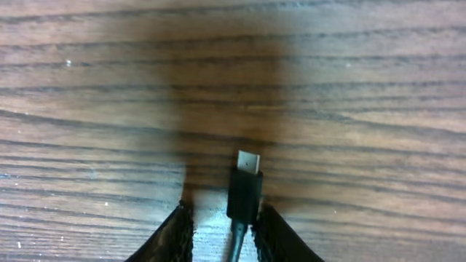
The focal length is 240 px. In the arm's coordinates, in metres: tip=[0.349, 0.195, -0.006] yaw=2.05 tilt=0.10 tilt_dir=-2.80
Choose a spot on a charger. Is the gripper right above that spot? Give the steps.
Charger: pixel (244, 193)
Where the gripper would land: (230, 216)
Offset right in the picture ≈ 0.005 m
Offset up in the picture ≈ 0.012 m
Picture right, in the arm's axes = (cos(yaw), sin(yaw)) = (cos(2.05), sin(2.05)) = (-0.461, 0.887)
Picture up, in the arm's axes = (-sin(yaw), cos(yaw)) = (-0.887, -0.461)
Move = offset right * picture right + offset up * picture up = 0.005 * (-0.461, 0.887) + 0.012 * (-0.887, -0.461) = (-0.013, -0.001) m
Target = tip + move = (0.349, 0.195) + (-0.013, -0.001) = (0.336, 0.194) m
Length of the move = sqrt((-0.013)^2 + (-0.001)^2) = 0.013 m
Lined up (within 0.02 m)? 0.013 < 0.02, so yes
